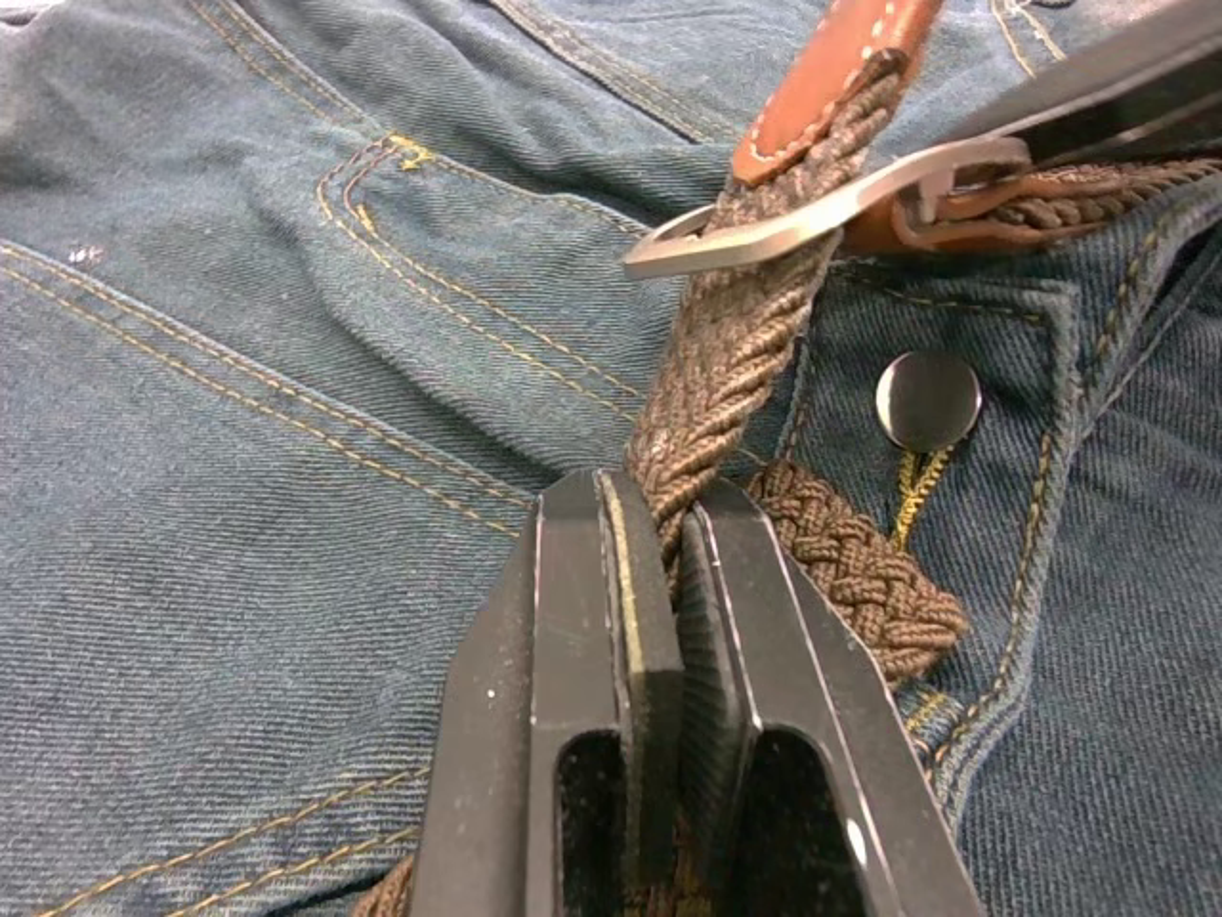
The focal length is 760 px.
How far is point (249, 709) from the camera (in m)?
0.102
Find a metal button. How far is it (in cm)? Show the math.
Location: (927, 400)
Edges: (877, 402), (980, 402)
Size in pixels = 980 − 877 = 103 px
True size ≈ 1.4 cm
Depth = focal length × true size ÷ size in pixels = 760 × 1.4 ÷ 103 = 10.3 cm
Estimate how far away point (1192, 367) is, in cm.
11.9
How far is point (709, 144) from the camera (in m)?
0.187
